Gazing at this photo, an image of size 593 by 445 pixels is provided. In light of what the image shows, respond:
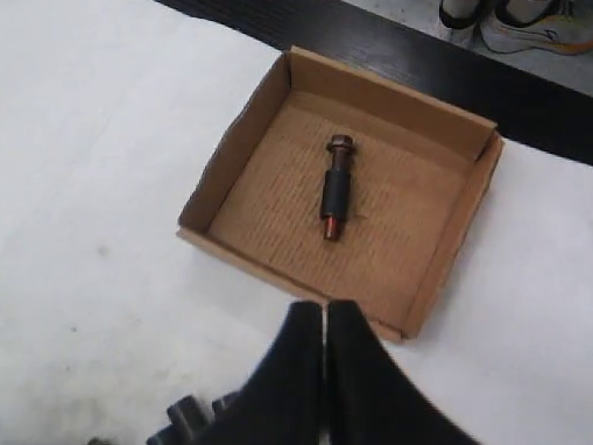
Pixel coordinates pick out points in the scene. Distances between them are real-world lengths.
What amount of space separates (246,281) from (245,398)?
0.321 m

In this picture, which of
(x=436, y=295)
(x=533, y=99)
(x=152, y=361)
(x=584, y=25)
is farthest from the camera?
(x=584, y=25)

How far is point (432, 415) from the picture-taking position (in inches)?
3.04

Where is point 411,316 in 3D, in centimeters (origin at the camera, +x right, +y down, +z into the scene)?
(7.4, 6.0, 37.1)

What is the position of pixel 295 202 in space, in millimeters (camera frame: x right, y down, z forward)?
(-1, -15, 417)

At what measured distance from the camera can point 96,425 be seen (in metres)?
0.380

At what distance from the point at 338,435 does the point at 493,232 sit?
33.6 cm

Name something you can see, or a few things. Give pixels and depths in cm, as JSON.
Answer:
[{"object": "cardboard box", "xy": [242, 142], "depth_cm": 40.6}]

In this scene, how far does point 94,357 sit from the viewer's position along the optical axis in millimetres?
394

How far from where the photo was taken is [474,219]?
0.402 meters

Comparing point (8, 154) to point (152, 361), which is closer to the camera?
point (152, 361)

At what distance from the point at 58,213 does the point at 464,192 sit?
0.968ft

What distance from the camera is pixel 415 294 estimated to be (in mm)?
387

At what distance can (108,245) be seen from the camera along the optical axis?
16.48 inches

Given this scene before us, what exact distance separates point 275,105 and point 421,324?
19.4 centimetres

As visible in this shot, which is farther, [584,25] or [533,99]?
[584,25]

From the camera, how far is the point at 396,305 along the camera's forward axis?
386mm

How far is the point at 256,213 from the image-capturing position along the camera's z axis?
1.367 feet
